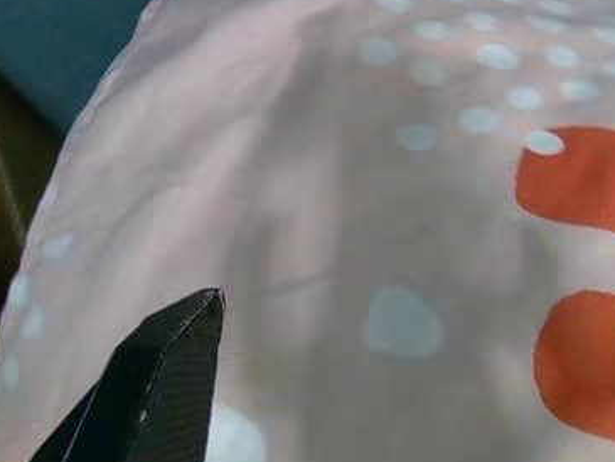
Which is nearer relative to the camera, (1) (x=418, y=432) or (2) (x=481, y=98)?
(1) (x=418, y=432)

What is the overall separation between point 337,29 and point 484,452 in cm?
16.2

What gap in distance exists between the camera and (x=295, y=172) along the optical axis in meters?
0.228

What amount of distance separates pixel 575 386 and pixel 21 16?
0.334 metres

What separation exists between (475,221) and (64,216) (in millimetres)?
155

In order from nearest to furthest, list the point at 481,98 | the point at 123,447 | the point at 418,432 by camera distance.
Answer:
the point at 123,447 < the point at 418,432 < the point at 481,98

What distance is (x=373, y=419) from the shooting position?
0.592 feet

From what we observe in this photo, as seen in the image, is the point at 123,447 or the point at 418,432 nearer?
the point at 123,447

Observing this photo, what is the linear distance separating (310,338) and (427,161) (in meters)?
0.068

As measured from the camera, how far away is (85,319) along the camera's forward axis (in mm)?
233

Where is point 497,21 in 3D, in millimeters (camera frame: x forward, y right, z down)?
(243, 71, -79)

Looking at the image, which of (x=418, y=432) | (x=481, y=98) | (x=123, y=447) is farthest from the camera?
(x=481, y=98)

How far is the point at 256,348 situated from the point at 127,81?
0.456ft

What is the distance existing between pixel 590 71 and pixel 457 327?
107mm

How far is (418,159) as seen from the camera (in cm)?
21.5

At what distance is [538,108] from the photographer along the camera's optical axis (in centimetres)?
21.5

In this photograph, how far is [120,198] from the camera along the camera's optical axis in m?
0.252

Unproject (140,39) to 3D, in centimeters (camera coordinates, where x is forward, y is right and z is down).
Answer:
(30.2, -7.3, -8.5)

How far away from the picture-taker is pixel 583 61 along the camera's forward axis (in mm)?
227

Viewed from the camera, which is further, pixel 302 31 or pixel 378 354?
pixel 302 31

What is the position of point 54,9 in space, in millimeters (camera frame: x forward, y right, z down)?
(370, -135, -120)

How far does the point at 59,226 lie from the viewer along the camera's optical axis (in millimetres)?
260

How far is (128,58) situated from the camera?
0.296m
